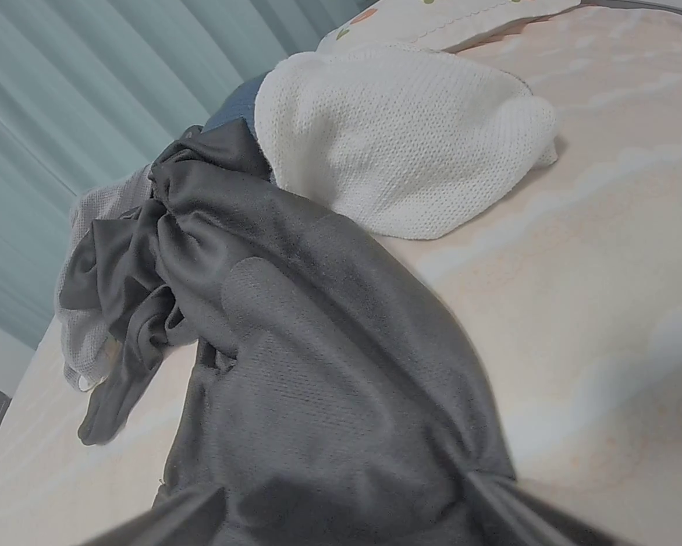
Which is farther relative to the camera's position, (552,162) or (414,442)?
(552,162)

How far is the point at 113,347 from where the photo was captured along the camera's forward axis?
23.7 cm

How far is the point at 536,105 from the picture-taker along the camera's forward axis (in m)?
0.133

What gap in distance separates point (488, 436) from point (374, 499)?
0.118 feet

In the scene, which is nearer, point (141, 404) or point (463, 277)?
point (463, 277)

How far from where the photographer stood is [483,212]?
0.135 m

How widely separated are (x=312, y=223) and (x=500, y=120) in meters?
0.103

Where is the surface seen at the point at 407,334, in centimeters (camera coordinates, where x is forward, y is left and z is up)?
(9.9, -2.2, -2.1)

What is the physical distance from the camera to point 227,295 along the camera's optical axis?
0.429ft

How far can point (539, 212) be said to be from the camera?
4.69 inches

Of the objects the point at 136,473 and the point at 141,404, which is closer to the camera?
the point at 136,473

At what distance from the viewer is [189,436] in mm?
112

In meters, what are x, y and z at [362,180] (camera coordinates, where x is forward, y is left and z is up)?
(0.150, -0.010, 0.046)

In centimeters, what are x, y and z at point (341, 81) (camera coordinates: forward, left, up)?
(13.7, 0.0, 9.3)

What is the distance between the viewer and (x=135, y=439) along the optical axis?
15.5 centimetres

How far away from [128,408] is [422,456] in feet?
0.709

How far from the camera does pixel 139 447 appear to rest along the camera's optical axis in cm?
14.8

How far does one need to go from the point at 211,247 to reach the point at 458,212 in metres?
0.123

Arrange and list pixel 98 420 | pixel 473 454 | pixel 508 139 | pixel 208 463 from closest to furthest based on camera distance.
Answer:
1. pixel 473 454
2. pixel 208 463
3. pixel 508 139
4. pixel 98 420

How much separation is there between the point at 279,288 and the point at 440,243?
0.243 feet

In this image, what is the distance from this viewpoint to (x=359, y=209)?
162 mm

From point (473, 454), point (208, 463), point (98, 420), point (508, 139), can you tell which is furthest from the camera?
point (98, 420)

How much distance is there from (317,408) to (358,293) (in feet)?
0.150
